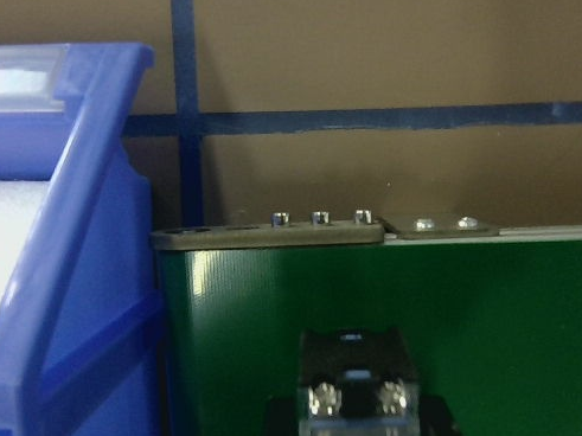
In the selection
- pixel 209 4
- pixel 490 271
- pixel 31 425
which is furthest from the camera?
pixel 209 4

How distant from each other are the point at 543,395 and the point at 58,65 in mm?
200

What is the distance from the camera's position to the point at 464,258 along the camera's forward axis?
0.179 metres

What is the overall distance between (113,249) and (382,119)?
0.411 ft

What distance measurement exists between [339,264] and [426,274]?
29 mm

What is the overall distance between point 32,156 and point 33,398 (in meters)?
0.115

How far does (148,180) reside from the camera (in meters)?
0.247

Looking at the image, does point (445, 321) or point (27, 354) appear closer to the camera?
point (27, 354)

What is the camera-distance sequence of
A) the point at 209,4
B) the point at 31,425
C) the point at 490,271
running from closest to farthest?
the point at 31,425 < the point at 490,271 < the point at 209,4

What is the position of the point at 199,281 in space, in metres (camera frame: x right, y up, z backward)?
(-0.031, -0.022, -0.187)

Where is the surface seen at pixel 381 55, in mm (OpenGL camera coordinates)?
(39, 71, -239)

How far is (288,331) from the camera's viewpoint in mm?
187

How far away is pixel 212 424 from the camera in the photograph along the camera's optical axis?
193mm

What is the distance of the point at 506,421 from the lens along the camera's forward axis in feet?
0.607

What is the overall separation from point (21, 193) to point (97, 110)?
3.16 inches

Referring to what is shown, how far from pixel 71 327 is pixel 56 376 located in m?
0.018

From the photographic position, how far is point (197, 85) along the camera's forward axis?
0.245 meters

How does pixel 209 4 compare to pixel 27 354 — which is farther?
pixel 209 4

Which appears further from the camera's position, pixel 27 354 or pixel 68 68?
pixel 68 68

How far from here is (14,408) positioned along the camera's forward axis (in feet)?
0.414

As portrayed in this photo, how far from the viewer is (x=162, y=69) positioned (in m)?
0.246

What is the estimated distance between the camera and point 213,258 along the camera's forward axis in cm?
18.5

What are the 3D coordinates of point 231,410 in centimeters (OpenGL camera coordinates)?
(-2.1, -6.8, -19.2)
